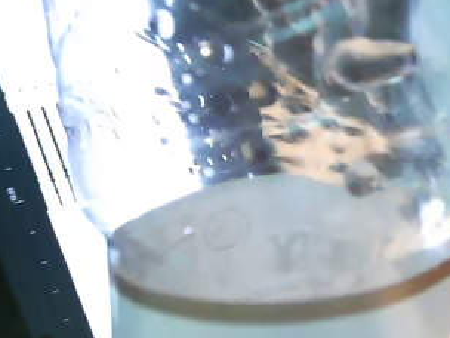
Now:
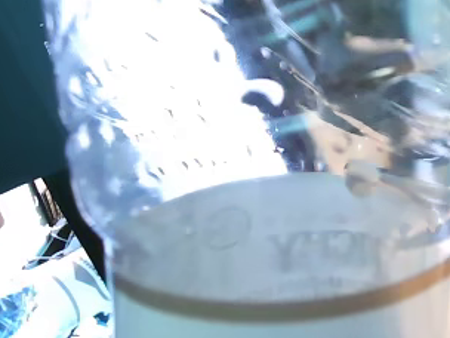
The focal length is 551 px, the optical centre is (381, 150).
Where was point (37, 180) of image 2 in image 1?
out of view
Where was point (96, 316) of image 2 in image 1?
out of view
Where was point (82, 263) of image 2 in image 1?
out of view
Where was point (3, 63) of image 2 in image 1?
out of view
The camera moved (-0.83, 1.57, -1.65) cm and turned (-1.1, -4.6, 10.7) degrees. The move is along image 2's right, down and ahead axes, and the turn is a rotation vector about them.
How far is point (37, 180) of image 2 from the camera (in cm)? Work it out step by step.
Same point in image 1: out of view, so can't triangulate
Depth by eye: about 22.8 cm
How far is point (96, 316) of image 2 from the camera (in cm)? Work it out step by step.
Same point in image 1: out of view, so can't triangulate
Depth by eye: about 23.7 cm
